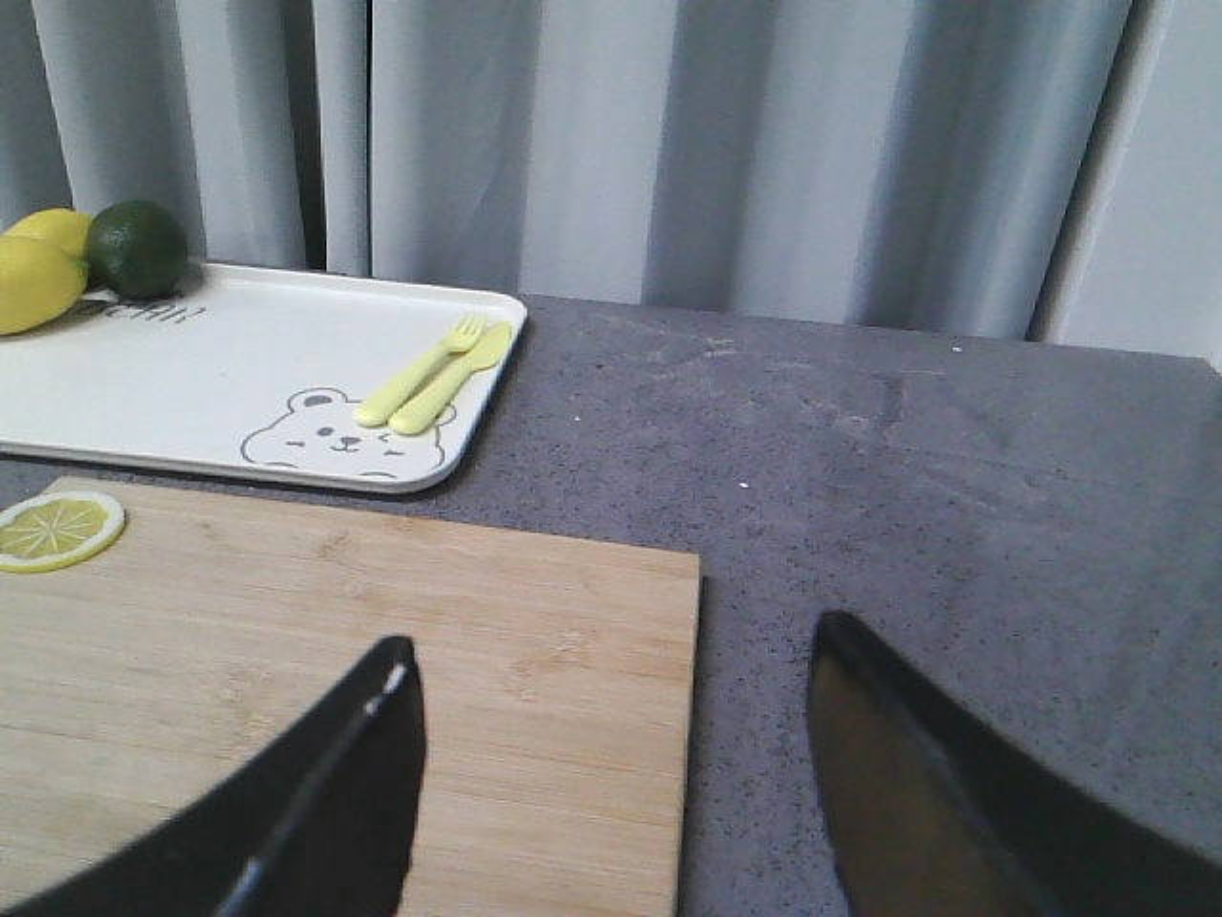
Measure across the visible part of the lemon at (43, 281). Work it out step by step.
Physical span: about 5.3 cm
Edge pixels: (43, 241), (43, 321)
Span in pixels = 321 - 241 = 80 px
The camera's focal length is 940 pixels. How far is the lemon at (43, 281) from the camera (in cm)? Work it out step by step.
Depth = focal length * physical span / span in pixels = 940 * 5.3 / 80 = 62.3 cm
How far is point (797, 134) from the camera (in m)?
0.698
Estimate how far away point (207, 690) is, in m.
0.367
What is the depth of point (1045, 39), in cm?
64.2
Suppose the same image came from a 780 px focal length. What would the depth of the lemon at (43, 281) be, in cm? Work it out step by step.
Depth = focal length * physical span / span in pixels = 780 * 5.3 / 80 = 51.7 cm
